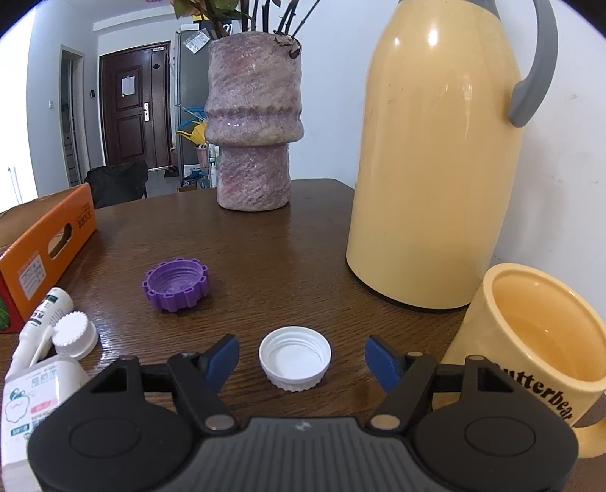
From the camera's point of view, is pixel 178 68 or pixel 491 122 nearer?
pixel 491 122

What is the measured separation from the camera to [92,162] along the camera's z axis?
9.807 feet

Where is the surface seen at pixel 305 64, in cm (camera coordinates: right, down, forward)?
(0.3, -67.3, 72.6)

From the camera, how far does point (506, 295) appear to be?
133 millimetres

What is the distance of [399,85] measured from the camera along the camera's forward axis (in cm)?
15.2

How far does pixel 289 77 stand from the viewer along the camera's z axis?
282 millimetres

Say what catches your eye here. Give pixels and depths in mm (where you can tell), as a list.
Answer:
- purple vase [253,124]: 295 mm
- purple cap [176,284]
- yellow mug [530,347]
- white cap [294,357]: 157 mm
- tall yellow jug [436,151]: 156 mm

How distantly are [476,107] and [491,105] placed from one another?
0.038 feet

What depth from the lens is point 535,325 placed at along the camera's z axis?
12.8cm

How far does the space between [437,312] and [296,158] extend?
2.792 ft

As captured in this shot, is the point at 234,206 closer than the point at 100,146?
Yes

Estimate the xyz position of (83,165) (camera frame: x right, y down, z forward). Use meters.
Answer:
(-2.960, -1.443, 2.695)

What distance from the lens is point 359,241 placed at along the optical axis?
238 millimetres

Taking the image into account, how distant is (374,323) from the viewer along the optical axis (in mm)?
202

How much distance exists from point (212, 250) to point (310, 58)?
2.494 feet

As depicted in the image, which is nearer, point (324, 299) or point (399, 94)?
point (399, 94)

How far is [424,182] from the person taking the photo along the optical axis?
17.0 centimetres

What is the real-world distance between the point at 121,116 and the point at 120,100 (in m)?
0.266
